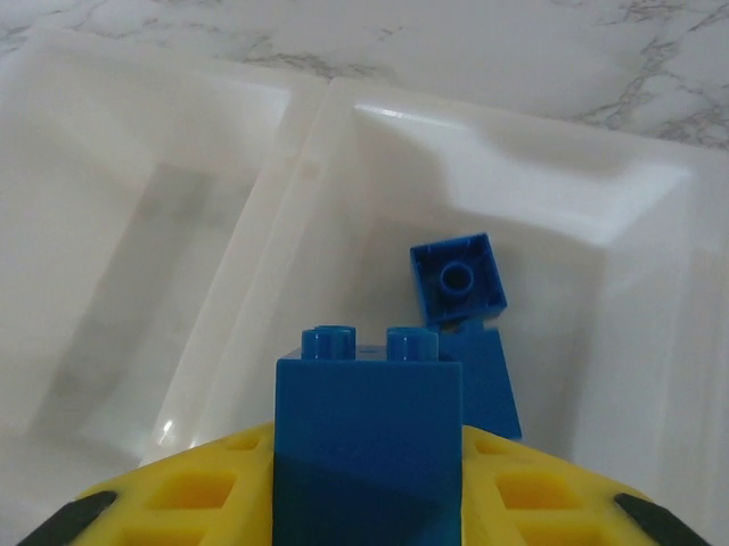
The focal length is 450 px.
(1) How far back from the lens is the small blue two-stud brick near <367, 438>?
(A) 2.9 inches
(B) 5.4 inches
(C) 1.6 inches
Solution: (A) 2.9 inches
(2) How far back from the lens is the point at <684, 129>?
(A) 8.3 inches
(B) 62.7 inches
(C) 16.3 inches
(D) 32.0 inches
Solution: (A) 8.3 inches
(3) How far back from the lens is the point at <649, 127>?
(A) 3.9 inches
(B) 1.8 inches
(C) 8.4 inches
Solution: (C) 8.4 inches
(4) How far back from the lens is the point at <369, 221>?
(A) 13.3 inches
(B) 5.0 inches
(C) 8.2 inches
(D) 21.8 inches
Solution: (C) 8.2 inches
